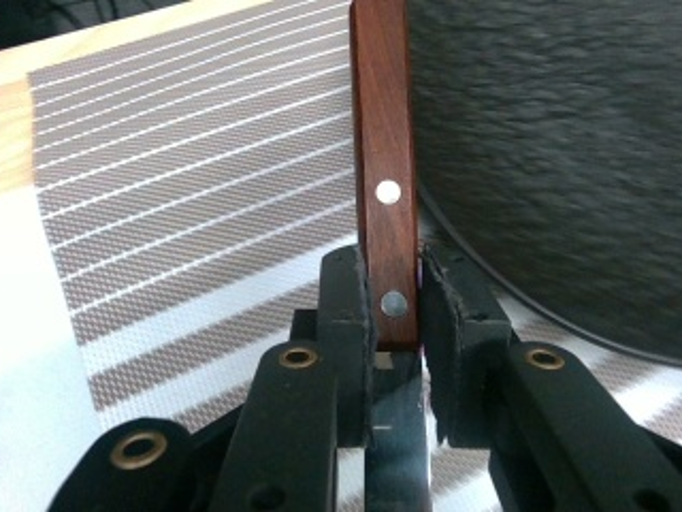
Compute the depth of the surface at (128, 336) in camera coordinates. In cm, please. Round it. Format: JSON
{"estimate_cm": 15}
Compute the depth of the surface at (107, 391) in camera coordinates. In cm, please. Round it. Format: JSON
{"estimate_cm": 15}
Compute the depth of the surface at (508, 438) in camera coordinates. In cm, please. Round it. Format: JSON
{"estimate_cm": 7}
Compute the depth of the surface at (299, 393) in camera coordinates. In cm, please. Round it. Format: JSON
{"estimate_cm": 6}
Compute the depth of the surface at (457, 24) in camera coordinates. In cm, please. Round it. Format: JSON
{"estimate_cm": 19}
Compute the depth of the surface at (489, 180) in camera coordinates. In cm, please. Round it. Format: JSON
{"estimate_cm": 17}
